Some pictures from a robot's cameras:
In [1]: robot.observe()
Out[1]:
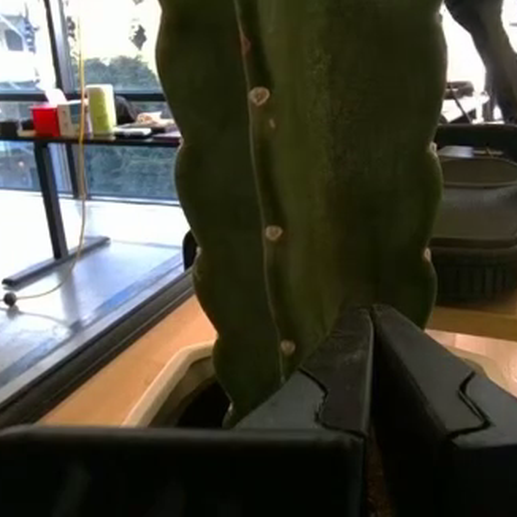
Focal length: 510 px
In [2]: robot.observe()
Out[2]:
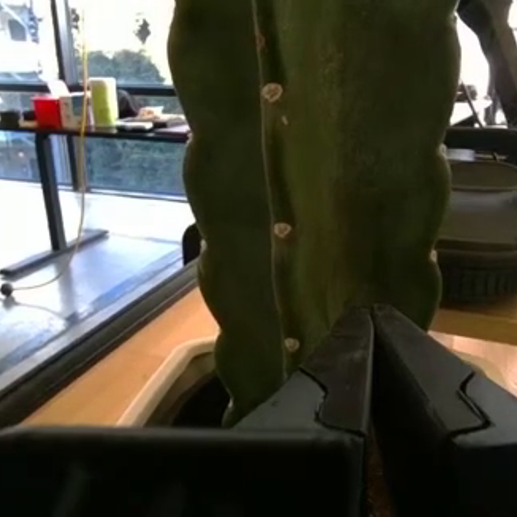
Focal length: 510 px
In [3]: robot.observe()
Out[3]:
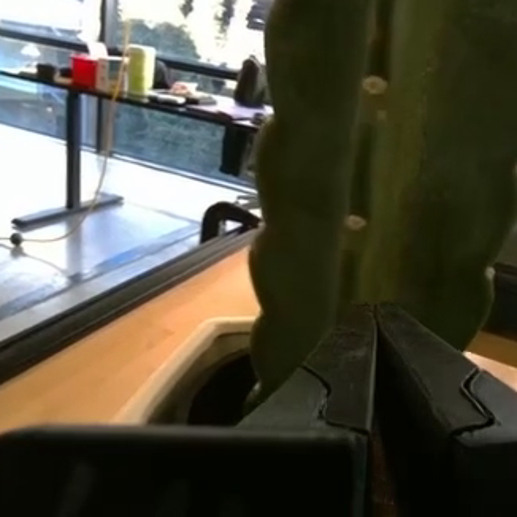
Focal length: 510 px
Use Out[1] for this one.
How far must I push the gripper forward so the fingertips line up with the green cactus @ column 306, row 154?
0.9 centimeters

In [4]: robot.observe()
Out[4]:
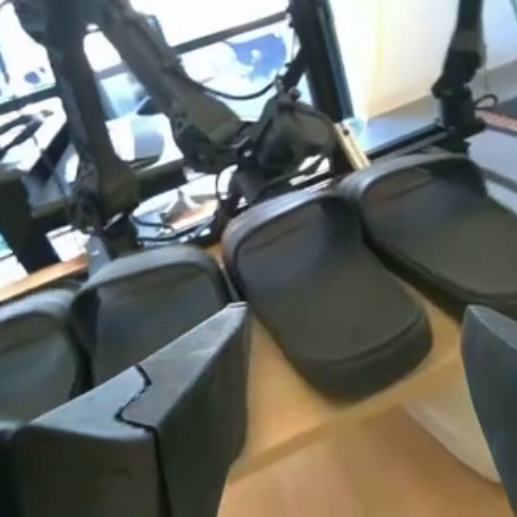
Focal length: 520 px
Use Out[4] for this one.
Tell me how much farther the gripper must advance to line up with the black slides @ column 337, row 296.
17.7 centimeters

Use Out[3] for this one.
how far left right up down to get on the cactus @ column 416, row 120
right 1.3 centimeters, up 4.1 centimeters

